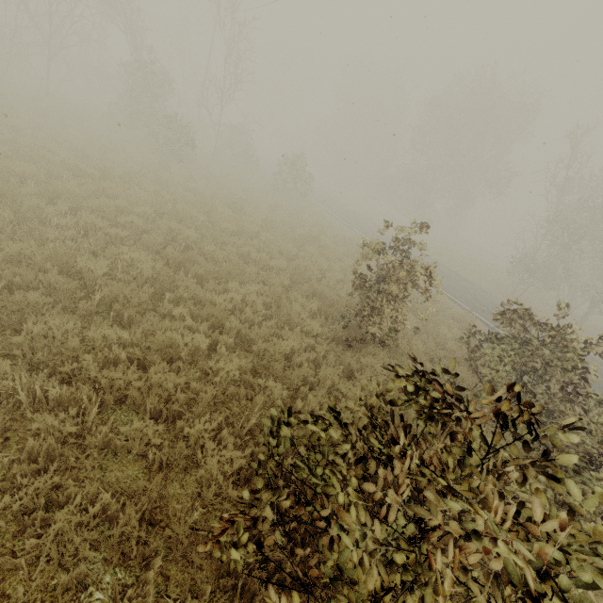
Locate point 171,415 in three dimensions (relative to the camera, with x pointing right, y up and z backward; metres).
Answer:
(-1.79, -1.55, -4.13)

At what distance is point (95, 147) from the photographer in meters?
13.8

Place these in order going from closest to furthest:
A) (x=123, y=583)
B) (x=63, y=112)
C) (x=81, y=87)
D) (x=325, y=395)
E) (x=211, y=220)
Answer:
(x=123, y=583)
(x=325, y=395)
(x=211, y=220)
(x=63, y=112)
(x=81, y=87)

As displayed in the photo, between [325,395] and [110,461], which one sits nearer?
[110,461]

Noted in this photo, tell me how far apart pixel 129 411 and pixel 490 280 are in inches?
1074

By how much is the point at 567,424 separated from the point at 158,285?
6.55 metres

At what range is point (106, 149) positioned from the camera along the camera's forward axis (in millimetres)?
13672

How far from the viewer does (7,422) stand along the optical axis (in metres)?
3.34

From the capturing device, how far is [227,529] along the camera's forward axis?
89.0 inches

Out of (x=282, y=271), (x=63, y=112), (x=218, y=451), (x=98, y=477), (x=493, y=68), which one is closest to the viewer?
(x=98, y=477)

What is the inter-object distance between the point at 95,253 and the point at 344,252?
10.0m

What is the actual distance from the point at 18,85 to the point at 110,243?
22.9 metres

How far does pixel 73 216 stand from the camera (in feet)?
25.2

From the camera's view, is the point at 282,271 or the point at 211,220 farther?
the point at 211,220

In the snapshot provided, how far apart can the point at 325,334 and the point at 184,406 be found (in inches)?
156

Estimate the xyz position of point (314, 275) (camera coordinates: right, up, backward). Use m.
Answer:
(0.45, 0.91, -10.55)

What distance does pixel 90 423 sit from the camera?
3.46m

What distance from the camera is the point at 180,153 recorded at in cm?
1964

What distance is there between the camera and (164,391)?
4238 mm

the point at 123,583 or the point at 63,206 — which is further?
the point at 63,206

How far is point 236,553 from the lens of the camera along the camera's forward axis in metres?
2.19
